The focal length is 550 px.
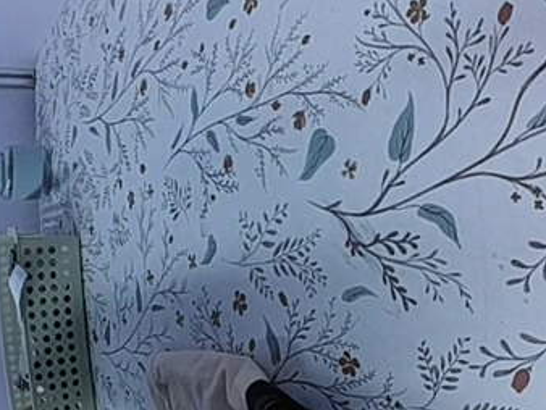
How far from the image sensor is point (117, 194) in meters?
0.54

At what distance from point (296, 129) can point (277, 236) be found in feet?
0.21

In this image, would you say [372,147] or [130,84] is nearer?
[372,147]

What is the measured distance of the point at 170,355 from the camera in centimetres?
42.1

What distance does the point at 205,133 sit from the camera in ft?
1.29

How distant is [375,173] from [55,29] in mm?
671

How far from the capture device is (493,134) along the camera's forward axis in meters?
0.21

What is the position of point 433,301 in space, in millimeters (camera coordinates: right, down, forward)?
(72, 42, 237)

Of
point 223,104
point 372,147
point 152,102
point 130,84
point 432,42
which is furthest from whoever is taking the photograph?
point 130,84

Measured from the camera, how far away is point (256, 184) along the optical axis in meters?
0.35

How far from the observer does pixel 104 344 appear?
0.59 meters

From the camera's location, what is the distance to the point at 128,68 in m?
0.52

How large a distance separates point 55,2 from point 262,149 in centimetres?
54.4

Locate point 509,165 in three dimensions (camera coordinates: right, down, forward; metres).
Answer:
(0.094, -0.017, 0.206)

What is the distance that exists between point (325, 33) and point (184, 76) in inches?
6.31

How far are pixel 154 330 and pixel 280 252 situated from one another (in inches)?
8.02

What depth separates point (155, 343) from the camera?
18.78 inches

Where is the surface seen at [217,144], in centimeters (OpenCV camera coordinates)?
(-3.9, -4.2, 38.2)

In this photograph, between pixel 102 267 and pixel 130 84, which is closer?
pixel 130 84

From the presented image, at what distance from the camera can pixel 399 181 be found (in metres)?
0.25

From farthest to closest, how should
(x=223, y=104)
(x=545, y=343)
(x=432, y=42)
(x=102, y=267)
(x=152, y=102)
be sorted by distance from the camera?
(x=102, y=267) → (x=152, y=102) → (x=223, y=104) → (x=432, y=42) → (x=545, y=343)

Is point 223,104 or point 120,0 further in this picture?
point 120,0

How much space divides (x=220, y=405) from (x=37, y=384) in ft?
1.17
